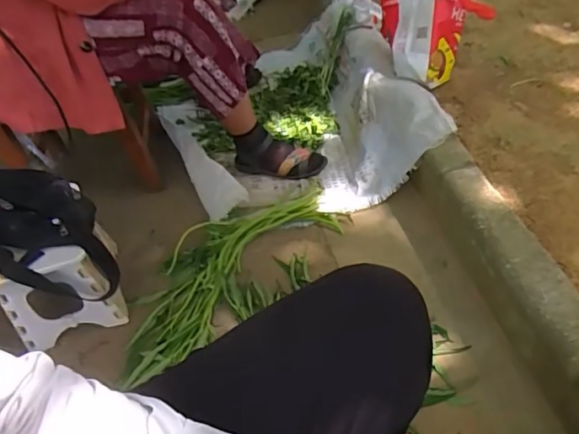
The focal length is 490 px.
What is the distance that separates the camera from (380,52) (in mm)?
1358

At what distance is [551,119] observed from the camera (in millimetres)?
1186

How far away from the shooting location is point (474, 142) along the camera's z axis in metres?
1.15

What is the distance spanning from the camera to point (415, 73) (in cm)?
125.3

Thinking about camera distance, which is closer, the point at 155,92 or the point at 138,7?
the point at 138,7

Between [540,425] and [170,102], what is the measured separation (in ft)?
4.44

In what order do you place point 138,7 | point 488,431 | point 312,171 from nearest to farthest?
point 488,431 < point 138,7 < point 312,171

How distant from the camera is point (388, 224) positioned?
1.11 m

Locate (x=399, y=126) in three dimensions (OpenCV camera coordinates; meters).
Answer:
(0.266, -0.211, 1.162)

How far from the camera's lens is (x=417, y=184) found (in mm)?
1077

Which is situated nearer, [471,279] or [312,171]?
[471,279]

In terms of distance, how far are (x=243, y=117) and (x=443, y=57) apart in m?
0.53

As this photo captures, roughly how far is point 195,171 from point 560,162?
2.918ft

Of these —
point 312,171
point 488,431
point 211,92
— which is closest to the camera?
point 488,431

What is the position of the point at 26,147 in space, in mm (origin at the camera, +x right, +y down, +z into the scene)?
(-582, -150, 1218)

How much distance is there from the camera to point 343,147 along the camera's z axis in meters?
1.32

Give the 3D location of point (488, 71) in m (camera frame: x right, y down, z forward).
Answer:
(0.561, -0.406, 1.357)

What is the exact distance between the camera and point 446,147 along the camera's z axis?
1059mm

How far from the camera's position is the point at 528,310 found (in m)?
0.76

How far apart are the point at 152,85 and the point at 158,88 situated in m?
0.02

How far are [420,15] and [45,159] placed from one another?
973 millimetres

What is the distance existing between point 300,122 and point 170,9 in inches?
19.48
